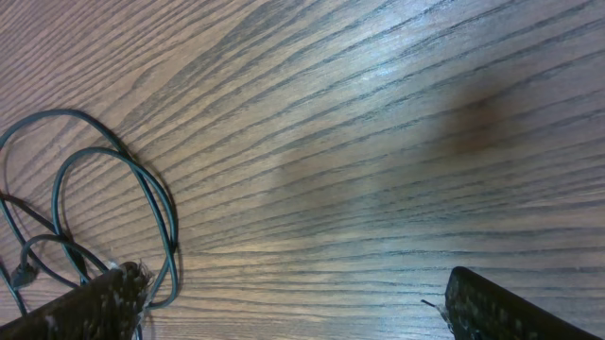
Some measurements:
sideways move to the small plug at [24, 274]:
Left 27.7 cm.
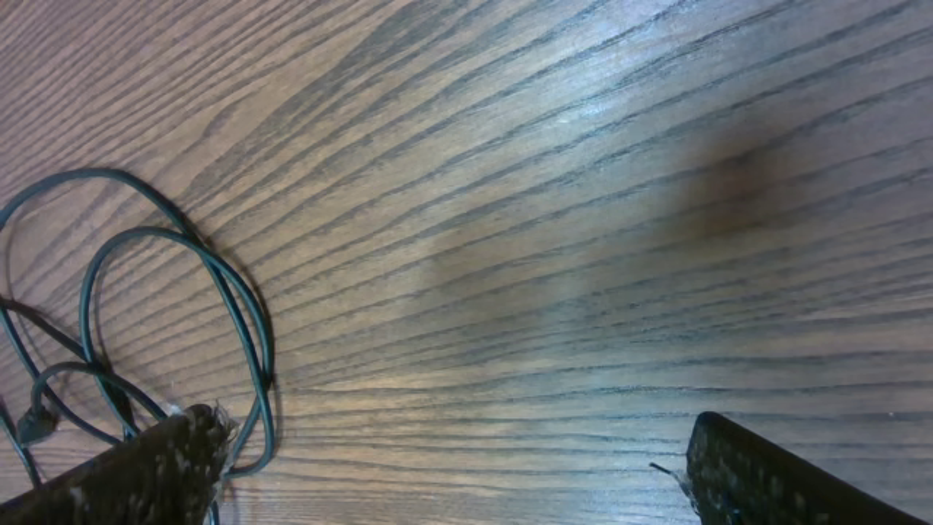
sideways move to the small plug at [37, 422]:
Left 27.6 cm.
